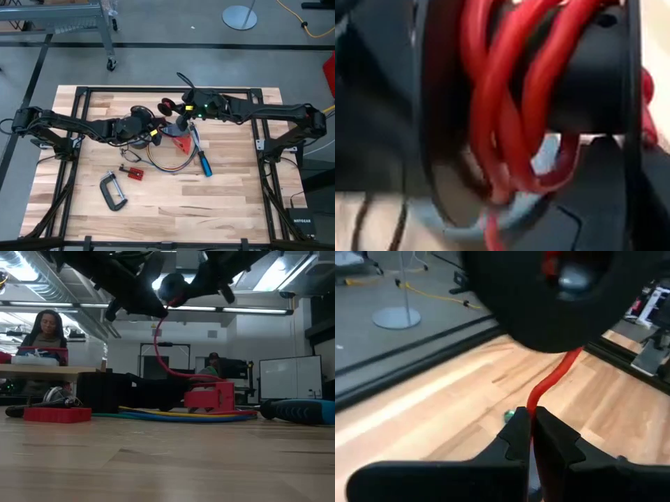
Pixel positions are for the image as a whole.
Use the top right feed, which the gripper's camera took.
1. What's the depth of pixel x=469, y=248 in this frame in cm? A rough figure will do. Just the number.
34
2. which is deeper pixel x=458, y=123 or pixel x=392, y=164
pixel x=392, y=164
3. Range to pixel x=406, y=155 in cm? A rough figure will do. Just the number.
16
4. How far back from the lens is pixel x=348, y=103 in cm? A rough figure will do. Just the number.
16
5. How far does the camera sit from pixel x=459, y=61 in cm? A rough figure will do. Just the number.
11
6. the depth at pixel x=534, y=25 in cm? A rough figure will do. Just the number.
11
